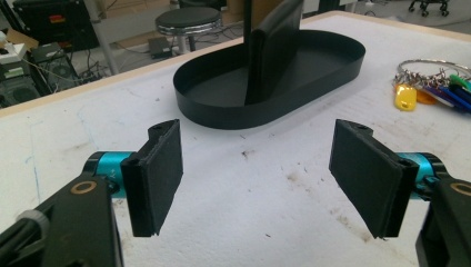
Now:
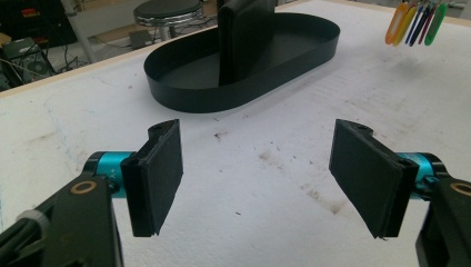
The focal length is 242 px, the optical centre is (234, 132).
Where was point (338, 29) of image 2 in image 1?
[363, 49]
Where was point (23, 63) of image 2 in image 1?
[49, 67]
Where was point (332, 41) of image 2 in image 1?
[358, 61]
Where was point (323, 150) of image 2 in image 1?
hidden
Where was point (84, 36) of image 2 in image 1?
[107, 42]
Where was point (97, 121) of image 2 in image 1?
[127, 133]
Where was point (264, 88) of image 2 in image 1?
[290, 107]
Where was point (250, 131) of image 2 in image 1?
[277, 151]
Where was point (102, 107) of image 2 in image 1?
[132, 119]
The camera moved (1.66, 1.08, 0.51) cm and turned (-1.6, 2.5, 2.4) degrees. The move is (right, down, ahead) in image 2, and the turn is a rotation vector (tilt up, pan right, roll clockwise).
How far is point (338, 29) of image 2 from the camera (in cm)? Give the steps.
In image 1: (363, 49)
Lens distortion: small
With the camera's turn undone = (363, 49) rotated by (1.6, -2.5, -2.4) degrees = (347, 38)
Parallax in x = 347 - 338 = 9 px, too small to triangulate
Estimated depth: about 34.6 cm
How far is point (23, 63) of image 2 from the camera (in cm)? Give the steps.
In image 1: (49, 67)
Lens distortion: small
With the camera's turn undone = (49, 67) rotated by (1.6, -2.5, -2.4) degrees = (27, 66)
Parallax in x = 27 - 23 = 4 px, too small to triangulate
Estimated depth: about 125.4 cm
